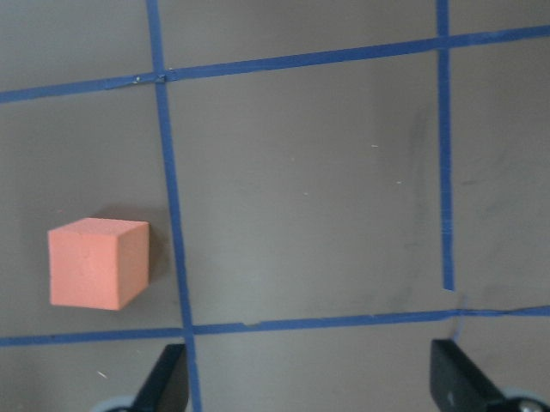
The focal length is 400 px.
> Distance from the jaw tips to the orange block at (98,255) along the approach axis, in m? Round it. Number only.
0.15
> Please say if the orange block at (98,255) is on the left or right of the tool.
left
